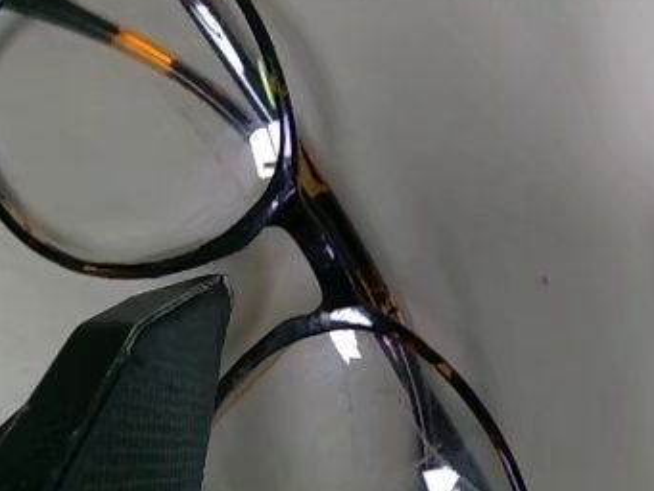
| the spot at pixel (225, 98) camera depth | 5.2 in |
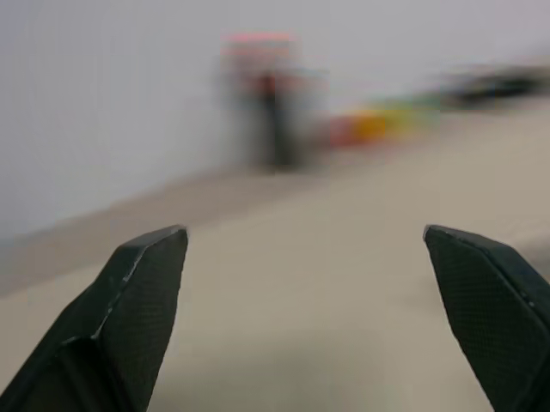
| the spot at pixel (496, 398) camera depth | 2.7 in |
